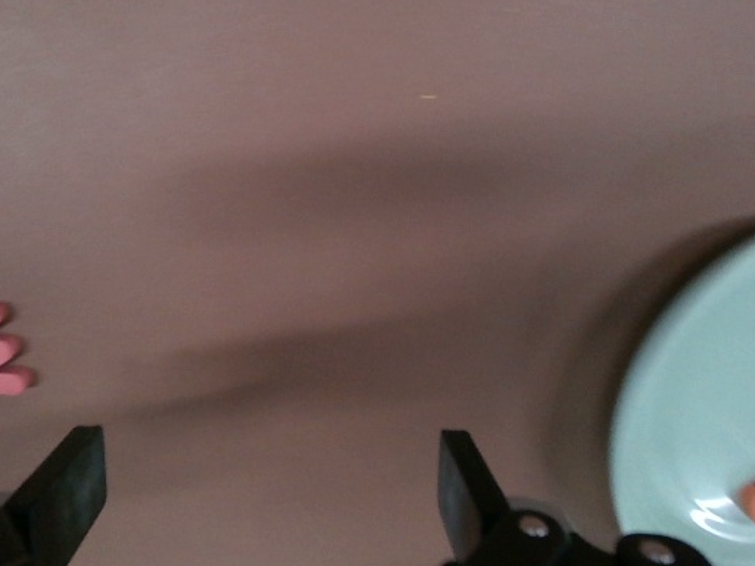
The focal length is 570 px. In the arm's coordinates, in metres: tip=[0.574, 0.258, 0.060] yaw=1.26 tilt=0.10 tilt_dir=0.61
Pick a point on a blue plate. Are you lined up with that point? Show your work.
Blue plate: pixel (698, 413)
Spot straight below the gripper: (272, 356)
Gap right in the image ~ 0.182 m
Gap up in the image ~ -0.034 m
Image right, in the arm's axes = (cos(yaw), sin(yaw)) = (cos(1.26), sin(1.26)) = (0.306, 0.952)
Image up, in the arm's axes = (-sin(yaw), cos(yaw)) = (-0.952, 0.306)
Move = gap right * image right + gap up * image up = 0.182 * (0.306, 0.952) + (-0.034) * (-0.952, 0.306) = (0.088, 0.163) m
Goal = tip + move = (0.574, 0.258) + (0.088, 0.163) = (0.662, 0.421) m
Length of the move = sqrt(0.088**2 + 0.163**2) = 0.185 m
Lined up (within 0.02 m)? 0.185 >= 0.02, so no
